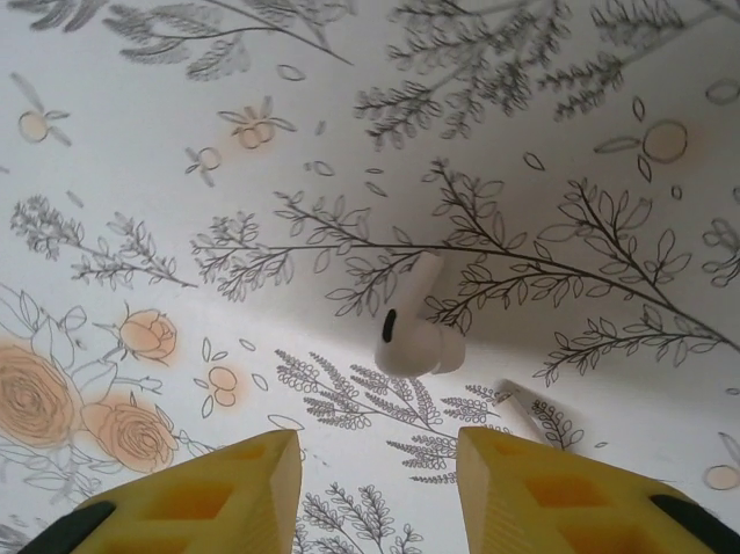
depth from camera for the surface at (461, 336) 11.9 cm.
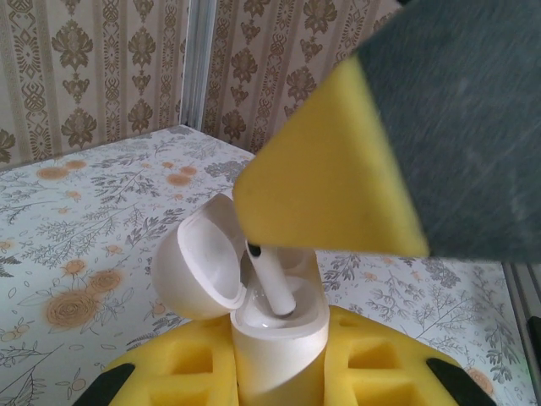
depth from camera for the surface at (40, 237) 37.1 cm.
